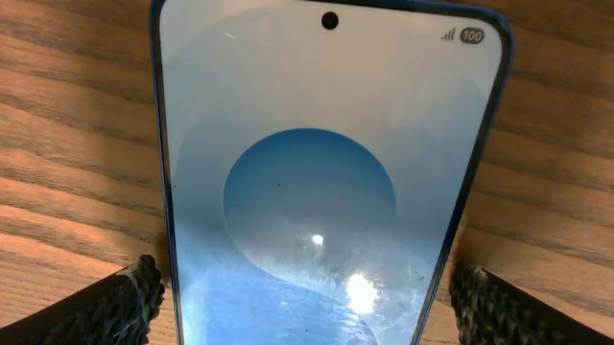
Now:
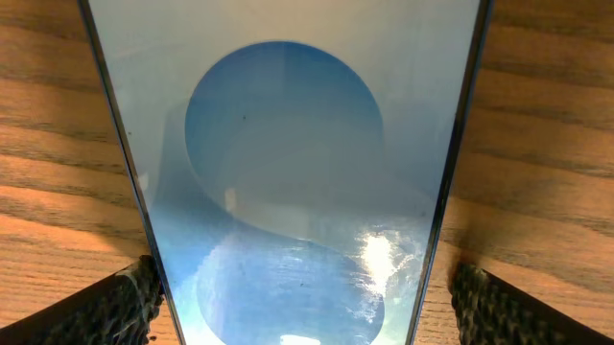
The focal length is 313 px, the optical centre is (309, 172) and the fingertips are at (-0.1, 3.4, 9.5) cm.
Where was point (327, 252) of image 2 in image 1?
[334, 304]
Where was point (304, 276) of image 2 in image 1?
[310, 323]
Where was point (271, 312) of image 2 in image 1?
out of view
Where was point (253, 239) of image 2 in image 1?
[268, 285]
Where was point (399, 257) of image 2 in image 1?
[397, 313]
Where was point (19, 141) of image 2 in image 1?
[68, 178]
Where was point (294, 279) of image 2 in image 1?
[300, 324]
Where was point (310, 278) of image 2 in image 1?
[315, 325]
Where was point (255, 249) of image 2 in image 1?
[269, 295]
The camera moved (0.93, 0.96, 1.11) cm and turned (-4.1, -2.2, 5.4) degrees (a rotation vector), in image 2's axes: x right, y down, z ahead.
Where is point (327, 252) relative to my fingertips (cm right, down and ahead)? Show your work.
Same point in image 1: (334, 304)
Lens distortion: small
Without the rotation = (334, 304) rotated by (4.1, 2.2, -5.4) degrees = (356, 276)
Parallax in x = 356 - 327 = 29 px
Pixels from centre = 356 - 309 = 47 px
Depth = (focal length * move right - pixels from centre * move ahead) / parallax = (313 * 0.93 - 47 * 1.11) / 29 = (291.09 - 52.17) / 29 = 238.92 / 29 = 8.2 cm
Right of the camera = (x - centre x) * depth / focal length = (327 - 309) * 8.2 / 313 = 0.5 cm
Down from the camera = (y - centre y) * depth / focal length = (252 - 172) * 8.2 / 313 = 2.1 cm
Offset = (right, down, depth) - fingertips = (0.5, 2.1, 8.2) - (-0.1, 3.4, 9.5) = (0.6, -1.3, -1.3) cm
Would the fingertips close on that exact spot? maybe
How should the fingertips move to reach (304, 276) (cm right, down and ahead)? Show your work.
Same point in image 1: (310, 323)
Lens distortion: small
Without the rotation = (310, 323) rotated by (4.1, 2.2, -5.4) degrees = (335, 295)
Parallax in x = 335 - 304 = 31 px
Pixels from centre = 335 - 309 = 26 px
Depth = (focal length * move right - pixels from centre * move ahead) / parallax = (313 * 0.93 - 26 * 1.11) / 31 = (291.09 - 28.86) / 31 = 262.23 / 31 = 8.5 cm
Right of the camera = (x - centre x) * depth / focal length = (304 - 309) * 8.5 / 313 = -0.1 cm
Down from the camera = (y - centre y) * depth / focal length = (276 - 172) * 8.5 / 313 = 2.8 cm
Offset = (right, down, depth) - fingertips = (-0.1, 2.8, 8.5) - (-0.1, 3.4, 9.5) = (0.0, -0.6, -1.0) cm
Would the fingertips close on that exact spot? yes
